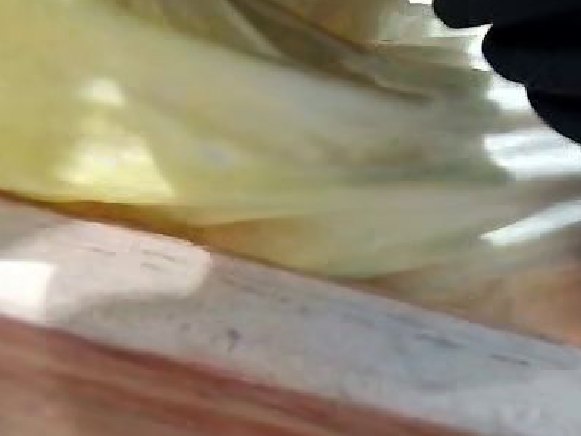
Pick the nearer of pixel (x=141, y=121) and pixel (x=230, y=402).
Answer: pixel (x=230, y=402)
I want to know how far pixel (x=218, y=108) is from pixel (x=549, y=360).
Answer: 8.0 centimeters
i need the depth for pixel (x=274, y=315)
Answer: 7.6 centimeters
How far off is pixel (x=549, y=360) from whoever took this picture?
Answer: 6.9 centimeters
